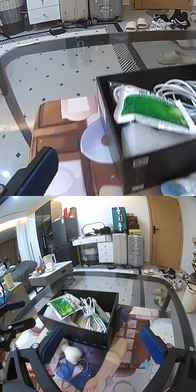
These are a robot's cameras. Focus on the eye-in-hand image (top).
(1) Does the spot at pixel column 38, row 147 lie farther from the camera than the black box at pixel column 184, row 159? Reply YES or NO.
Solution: YES
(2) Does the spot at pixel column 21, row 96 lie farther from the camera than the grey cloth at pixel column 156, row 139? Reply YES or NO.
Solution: YES
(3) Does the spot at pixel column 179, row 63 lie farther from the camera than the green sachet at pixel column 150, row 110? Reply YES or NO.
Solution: YES
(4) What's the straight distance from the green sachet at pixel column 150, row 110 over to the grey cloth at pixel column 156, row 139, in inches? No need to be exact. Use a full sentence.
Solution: The distance separating the green sachet at pixel column 150, row 110 and the grey cloth at pixel column 156, row 139 is roughly 1in.
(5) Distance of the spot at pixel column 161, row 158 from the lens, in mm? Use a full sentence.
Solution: The camera is separated from the spot at pixel column 161, row 158 by 149mm.
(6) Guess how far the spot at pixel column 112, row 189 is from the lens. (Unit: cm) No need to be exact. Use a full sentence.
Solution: Along the camera's viewing axis, the spot at pixel column 112, row 189 is 19cm out.
